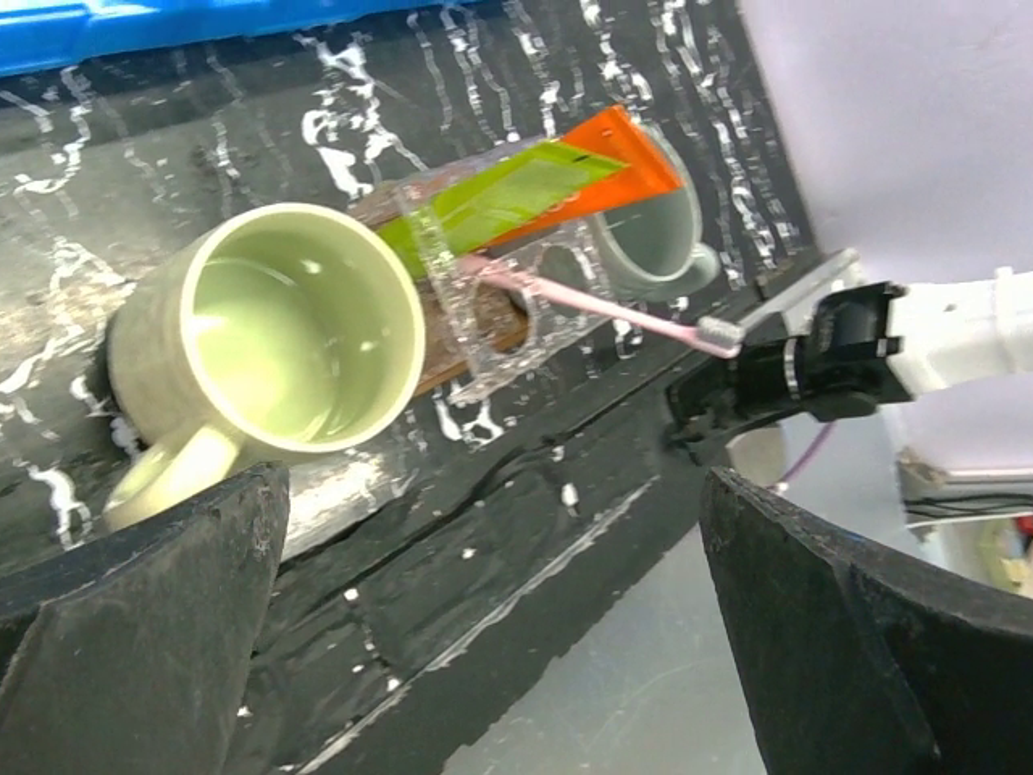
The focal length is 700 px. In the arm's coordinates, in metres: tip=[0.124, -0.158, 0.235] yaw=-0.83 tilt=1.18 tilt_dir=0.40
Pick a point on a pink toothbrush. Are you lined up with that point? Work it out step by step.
Pink toothbrush: pixel (717, 338)
Going straight down, the gripper lands at: (186, 498)
Gap right in the picture ~ 0.184 m
Gap up in the picture ~ 0.075 m
Picture right, in the arm's axes = (cos(yaw), sin(yaw)) = (cos(-0.83), sin(-0.83)) = (0.675, -0.738)
Picture up, in the arm's axes = (-sin(yaw), cos(yaw)) = (0.738, 0.675)
Move = gap right * picture right + gap up * picture up = 0.184 * (0.675, -0.738) + 0.075 * (0.738, 0.675) = (0.180, -0.085) m
Target = tip + move = (0.124, -0.158) + (0.180, -0.085) = (0.304, -0.243) m
Distance to move = sqrt(0.180**2 + (-0.085)**2) = 0.199 m
Lined up (within 0.02 m)? 0.199 >= 0.02, so no
